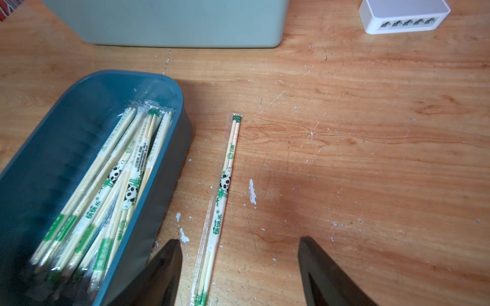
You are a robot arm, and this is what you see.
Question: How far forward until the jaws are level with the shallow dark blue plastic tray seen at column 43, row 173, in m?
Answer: That'd be 0.106 metres.

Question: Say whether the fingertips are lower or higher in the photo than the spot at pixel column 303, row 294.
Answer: The fingertips are higher in the photo.

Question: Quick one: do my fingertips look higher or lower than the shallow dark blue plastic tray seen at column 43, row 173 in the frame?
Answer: In the frame, the fingertips appear lower than the shallow dark blue plastic tray seen at column 43, row 173.

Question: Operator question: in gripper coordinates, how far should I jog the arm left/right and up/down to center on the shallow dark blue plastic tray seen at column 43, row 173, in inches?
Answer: Move 9.3 inches left and 1.1 inches down.

